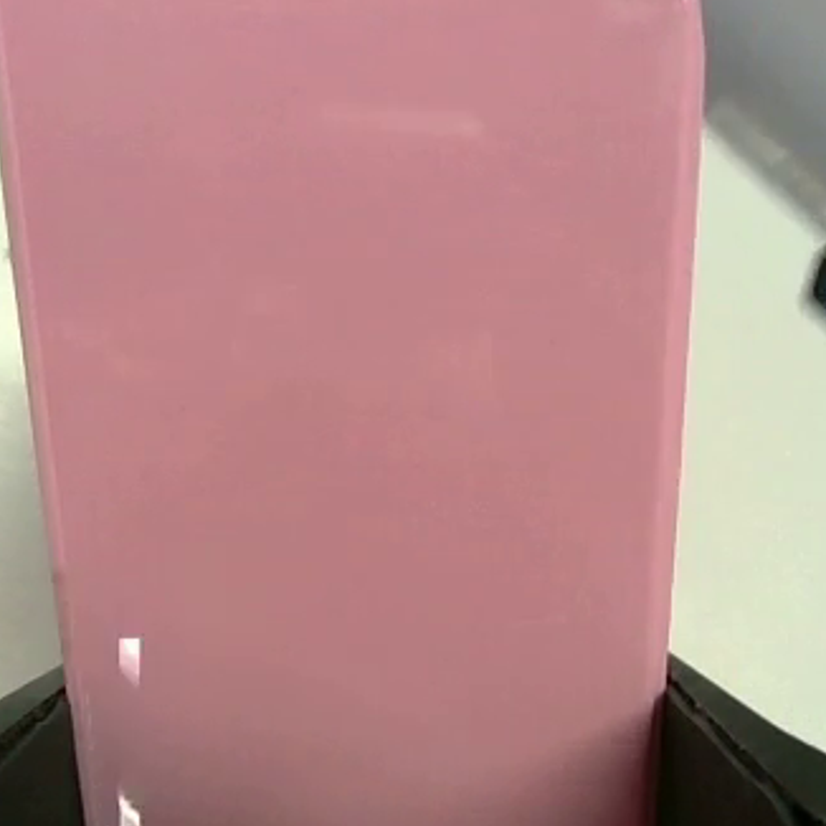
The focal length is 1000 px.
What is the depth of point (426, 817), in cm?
12.0
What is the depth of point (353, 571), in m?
0.11
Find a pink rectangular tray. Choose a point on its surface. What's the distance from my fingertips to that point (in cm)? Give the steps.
Where the fingertips would meet: pixel (386, 668), depth: about 14.9 cm
Pink rectangular tray: pixel (353, 188), depth: about 10.1 cm
Ahead = object depth - fingertip depth = 10.1 - 14.9 = -4.8 cm
Right of the fingertips: about -0.1 cm
Down from the fingertips: about -5.4 cm
Distance = sqrt(ahead^2 + right^2 + down^2) = sqrt((-4.8)^2 + (-0.1)^2 + (-5.4)^2) = 7.2 cm
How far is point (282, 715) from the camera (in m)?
0.12
